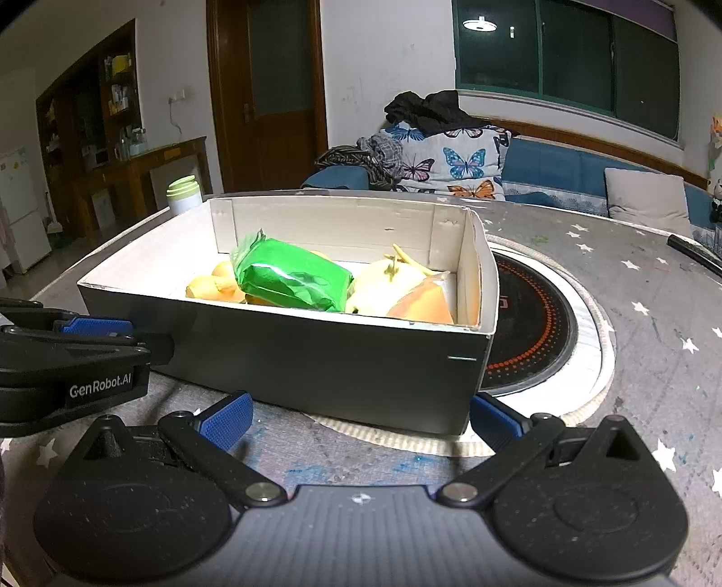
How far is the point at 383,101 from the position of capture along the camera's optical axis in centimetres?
167.0

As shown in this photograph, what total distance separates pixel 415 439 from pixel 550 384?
0.336ft

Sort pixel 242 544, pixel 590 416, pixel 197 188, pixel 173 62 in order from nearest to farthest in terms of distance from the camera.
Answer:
pixel 242 544 < pixel 590 416 < pixel 197 188 < pixel 173 62

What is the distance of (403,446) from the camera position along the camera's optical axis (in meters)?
0.17

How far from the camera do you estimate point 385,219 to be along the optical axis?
0.987 ft

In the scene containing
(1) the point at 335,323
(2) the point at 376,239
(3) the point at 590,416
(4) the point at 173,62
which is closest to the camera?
(1) the point at 335,323

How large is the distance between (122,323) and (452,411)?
0.17 meters

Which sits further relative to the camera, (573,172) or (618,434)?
(573,172)

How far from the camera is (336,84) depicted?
166.6cm

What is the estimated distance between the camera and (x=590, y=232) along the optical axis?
0.42 m

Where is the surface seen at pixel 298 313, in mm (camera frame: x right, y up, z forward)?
(-27, 0, 144)

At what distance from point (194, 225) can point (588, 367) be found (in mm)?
384

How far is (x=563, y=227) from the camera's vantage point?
42.9 centimetres

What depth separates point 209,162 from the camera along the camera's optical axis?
213.3 cm

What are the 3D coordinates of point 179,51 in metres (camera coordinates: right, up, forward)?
(-1.347, 1.943, 1.642)

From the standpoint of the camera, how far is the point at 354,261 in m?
0.33

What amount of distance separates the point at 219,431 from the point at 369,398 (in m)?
0.08

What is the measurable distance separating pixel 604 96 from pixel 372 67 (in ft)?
6.04

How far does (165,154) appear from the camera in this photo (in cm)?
171.1

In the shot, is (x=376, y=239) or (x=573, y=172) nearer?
(x=376, y=239)

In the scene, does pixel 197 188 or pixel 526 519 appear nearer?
pixel 526 519

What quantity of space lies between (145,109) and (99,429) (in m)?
3.04

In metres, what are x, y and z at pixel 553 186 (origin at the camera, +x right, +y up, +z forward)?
(1.058, 0.693, 1.522)
